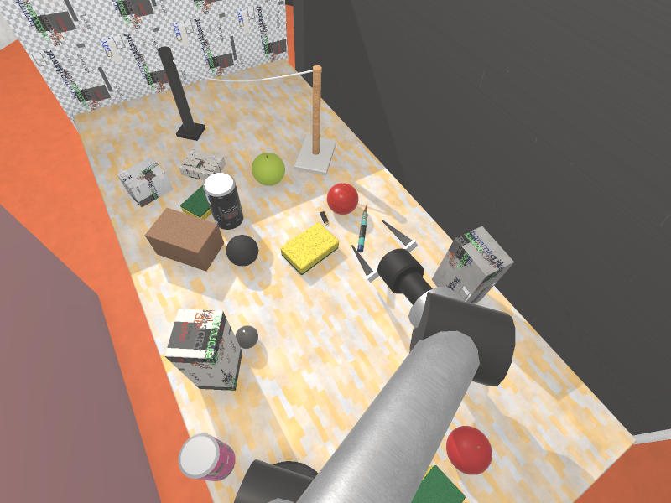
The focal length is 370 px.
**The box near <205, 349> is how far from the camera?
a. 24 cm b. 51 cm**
b

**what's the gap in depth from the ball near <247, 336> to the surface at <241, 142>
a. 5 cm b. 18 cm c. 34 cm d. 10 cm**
c

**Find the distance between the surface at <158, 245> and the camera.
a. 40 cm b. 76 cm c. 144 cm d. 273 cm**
b

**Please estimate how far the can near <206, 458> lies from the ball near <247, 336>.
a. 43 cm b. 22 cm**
b

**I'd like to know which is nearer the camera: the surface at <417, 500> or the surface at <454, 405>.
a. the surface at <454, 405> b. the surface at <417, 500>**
a

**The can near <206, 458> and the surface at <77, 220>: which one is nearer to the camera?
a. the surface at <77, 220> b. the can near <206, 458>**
b

